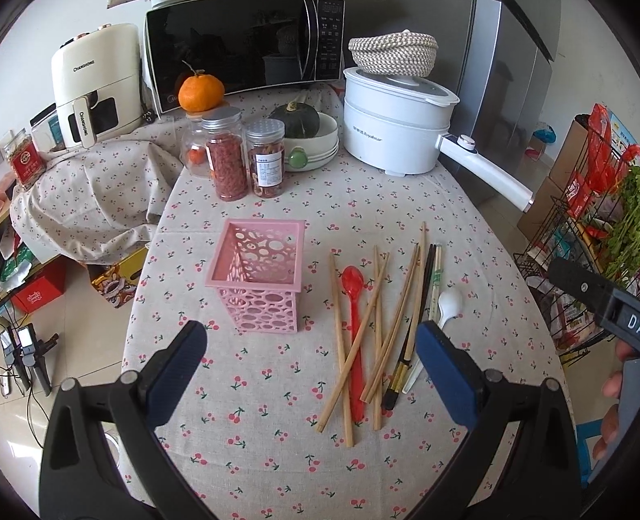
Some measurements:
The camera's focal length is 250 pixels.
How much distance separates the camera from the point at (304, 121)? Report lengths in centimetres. The point at (304, 121) sits about 39.2 centimetres away.
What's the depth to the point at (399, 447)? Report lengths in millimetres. The point at (399, 447) sits about 187 millimetres away.
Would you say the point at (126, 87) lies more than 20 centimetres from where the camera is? Yep.
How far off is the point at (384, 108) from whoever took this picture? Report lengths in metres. That's 0.353 metres.
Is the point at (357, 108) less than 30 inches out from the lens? Yep.
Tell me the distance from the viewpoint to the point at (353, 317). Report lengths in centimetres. 27.8 centimetres from the camera.
